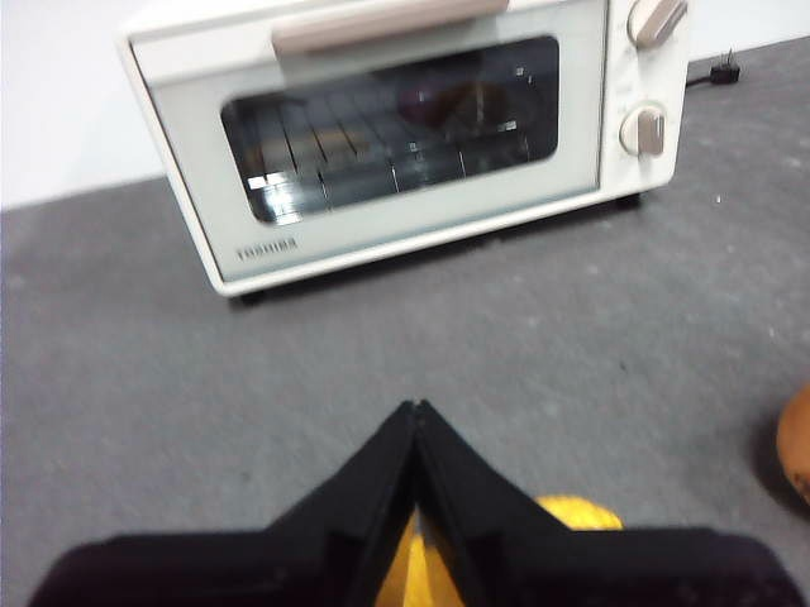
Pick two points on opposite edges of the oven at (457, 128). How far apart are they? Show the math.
Real span ≈ 35.9 cm
Endpoints: (162, 154), (681, 109)
Apparent span = sqrt((681 - 162)^2 + (154 - 109)^2) = 521 px
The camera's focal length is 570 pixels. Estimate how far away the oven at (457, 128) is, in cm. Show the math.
Depth = focal length * real span / apparent span = 570 * 35.9 / 521 = 39.3 cm
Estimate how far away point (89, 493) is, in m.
0.31
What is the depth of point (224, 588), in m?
0.05
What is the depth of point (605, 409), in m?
0.32
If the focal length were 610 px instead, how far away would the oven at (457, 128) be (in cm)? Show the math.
Depth = focal length * real span / apparent span = 610 * 35.9 / 521 = 42.0 cm
